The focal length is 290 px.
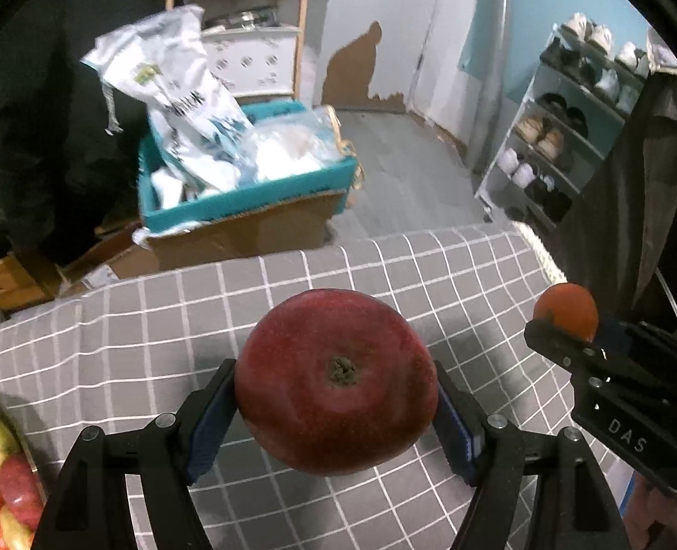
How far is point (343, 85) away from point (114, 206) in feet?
4.29

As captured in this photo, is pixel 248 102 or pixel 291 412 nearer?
pixel 291 412

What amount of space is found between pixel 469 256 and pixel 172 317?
33.3cm

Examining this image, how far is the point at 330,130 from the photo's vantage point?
39.4 cm

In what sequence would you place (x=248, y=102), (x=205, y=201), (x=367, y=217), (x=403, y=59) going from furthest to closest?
(x=403, y=59)
(x=367, y=217)
(x=248, y=102)
(x=205, y=201)

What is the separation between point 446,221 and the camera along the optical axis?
1.00m

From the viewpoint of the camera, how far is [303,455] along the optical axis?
0.229ft

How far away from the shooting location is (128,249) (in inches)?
19.93

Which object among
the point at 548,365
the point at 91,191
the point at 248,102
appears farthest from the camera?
the point at 248,102

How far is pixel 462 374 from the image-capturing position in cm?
26.1

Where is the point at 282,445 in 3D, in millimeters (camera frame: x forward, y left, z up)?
(71, 16, -49)

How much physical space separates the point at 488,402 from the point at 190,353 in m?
0.29

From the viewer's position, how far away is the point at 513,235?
358 millimetres

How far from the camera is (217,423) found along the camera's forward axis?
7.5 cm

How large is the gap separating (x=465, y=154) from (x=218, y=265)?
1.51 m

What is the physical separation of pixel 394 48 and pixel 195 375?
1752mm

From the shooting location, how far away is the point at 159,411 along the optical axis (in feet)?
0.58

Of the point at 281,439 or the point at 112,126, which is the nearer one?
the point at 281,439

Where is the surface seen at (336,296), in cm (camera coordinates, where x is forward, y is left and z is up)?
(9.2, 0.1, -0.7)

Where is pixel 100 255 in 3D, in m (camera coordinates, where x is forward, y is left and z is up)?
(0.504, 0.561, 0.053)

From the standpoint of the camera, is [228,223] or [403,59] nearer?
[228,223]

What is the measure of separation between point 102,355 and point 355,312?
0.24 m

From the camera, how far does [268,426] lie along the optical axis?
0.07 m
